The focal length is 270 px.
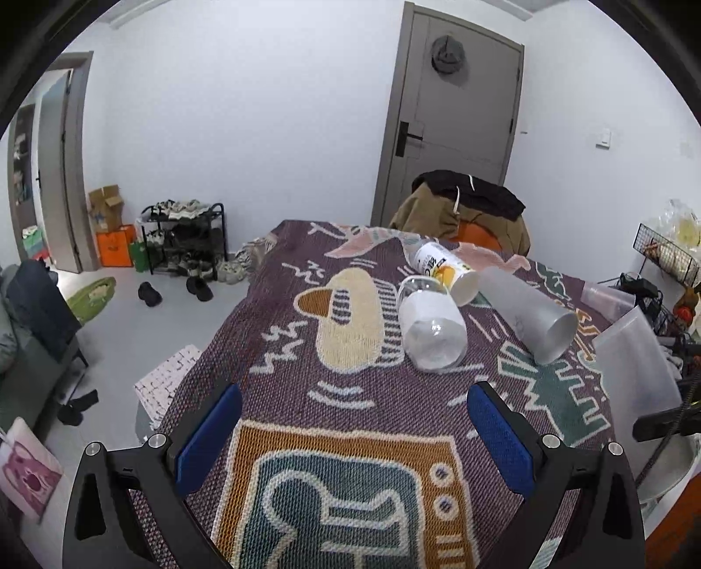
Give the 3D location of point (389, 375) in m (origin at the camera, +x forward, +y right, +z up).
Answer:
(0.260, 0.036, -0.071)

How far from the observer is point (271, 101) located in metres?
1.256

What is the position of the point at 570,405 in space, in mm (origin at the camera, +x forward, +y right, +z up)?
(236, 269, -125)

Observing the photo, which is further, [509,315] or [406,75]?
[406,75]

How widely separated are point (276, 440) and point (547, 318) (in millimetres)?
324

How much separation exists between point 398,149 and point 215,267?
1.420 meters

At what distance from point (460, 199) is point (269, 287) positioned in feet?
3.183

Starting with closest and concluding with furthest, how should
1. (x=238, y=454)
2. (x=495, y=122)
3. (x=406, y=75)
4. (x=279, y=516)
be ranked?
1. (x=279, y=516)
2. (x=238, y=454)
3. (x=406, y=75)
4. (x=495, y=122)

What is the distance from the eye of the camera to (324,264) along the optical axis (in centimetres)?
44.1

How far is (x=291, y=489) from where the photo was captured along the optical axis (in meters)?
0.154

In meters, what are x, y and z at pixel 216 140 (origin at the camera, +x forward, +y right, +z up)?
(1.357, -0.893, 1.073)

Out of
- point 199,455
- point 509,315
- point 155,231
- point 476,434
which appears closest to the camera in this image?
point 199,455

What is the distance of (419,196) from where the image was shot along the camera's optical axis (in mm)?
998

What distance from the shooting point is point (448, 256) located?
1.278 feet

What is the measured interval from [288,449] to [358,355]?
12.7cm

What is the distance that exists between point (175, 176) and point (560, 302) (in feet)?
7.139

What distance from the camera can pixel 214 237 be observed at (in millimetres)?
1593

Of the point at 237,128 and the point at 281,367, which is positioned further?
the point at 237,128

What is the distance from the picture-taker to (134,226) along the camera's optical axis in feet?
5.160

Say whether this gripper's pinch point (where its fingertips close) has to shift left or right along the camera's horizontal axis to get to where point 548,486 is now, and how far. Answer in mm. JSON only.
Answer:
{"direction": "right", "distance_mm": 52}

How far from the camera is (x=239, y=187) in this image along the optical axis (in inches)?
61.46

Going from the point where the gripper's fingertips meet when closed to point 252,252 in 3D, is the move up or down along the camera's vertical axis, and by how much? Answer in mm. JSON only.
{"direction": "up", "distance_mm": 132}

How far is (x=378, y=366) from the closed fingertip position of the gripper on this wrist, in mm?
145

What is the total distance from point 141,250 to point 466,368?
2.189 meters

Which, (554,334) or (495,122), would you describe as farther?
(495,122)

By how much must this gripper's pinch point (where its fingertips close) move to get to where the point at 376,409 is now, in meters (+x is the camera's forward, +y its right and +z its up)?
(0.092, 0.021, -0.058)

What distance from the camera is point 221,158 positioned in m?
1.432
